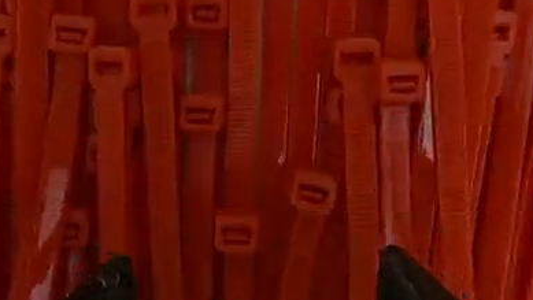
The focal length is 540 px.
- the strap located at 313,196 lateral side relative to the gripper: right
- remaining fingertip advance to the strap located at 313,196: 16 millimeters
